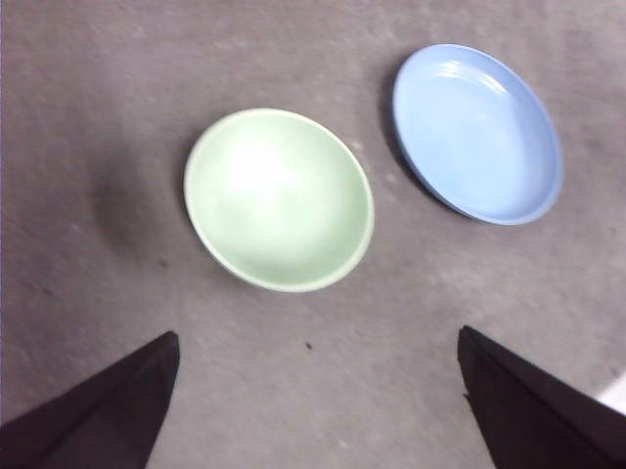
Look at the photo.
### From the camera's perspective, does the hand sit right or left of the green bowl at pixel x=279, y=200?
Right.

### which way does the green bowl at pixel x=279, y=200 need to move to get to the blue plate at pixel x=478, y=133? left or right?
Right.

